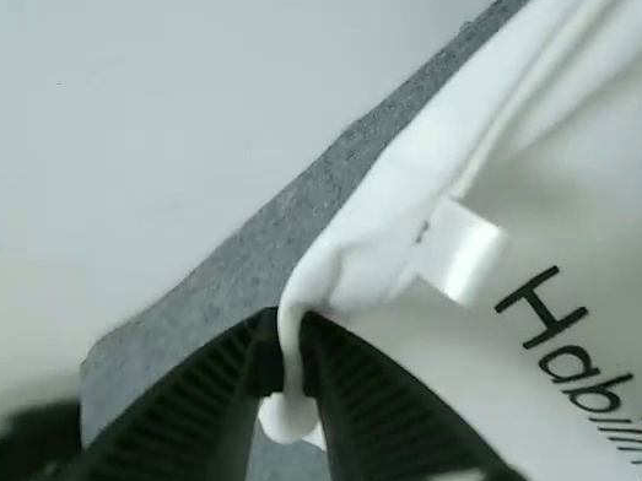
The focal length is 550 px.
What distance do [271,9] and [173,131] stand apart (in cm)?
10.4

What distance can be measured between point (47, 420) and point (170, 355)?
0.700 feet

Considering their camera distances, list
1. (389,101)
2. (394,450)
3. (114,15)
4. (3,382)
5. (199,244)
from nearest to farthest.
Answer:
(394,450), (114,15), (389,101), (199,244), (3,382)

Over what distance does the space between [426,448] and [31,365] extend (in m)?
0.53

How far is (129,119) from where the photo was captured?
1.133 feet

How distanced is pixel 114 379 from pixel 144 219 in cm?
19.4

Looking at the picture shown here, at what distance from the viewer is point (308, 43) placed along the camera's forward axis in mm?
344

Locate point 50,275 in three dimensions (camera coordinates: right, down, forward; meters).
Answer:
(-0.213, 0.027, 0.438)

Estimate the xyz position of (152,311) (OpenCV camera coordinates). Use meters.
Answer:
(-0.160, 0.067, 0.528)

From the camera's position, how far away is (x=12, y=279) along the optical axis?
42.8 centimetres

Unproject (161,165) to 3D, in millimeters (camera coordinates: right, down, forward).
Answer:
(-111, -52, 383)

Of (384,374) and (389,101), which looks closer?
(384,374)

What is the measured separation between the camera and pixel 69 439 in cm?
55.8

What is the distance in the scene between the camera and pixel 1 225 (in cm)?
38.3

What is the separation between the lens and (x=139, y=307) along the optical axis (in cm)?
52.0

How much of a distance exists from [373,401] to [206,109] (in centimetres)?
29.5

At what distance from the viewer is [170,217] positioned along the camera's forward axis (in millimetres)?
433

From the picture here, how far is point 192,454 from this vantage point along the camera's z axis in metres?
0.09

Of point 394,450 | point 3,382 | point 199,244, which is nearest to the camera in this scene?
point 394,450

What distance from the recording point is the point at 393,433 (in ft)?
0.30

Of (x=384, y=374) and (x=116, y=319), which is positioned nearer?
(x=384, y=374)

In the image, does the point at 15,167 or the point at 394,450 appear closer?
the point at 394,450

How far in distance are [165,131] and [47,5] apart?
0.10m
